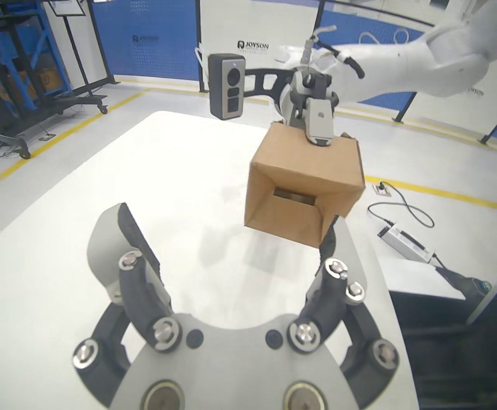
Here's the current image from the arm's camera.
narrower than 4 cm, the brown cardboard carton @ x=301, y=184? no
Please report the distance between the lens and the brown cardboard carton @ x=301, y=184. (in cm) Estimated at 14.6 cm.
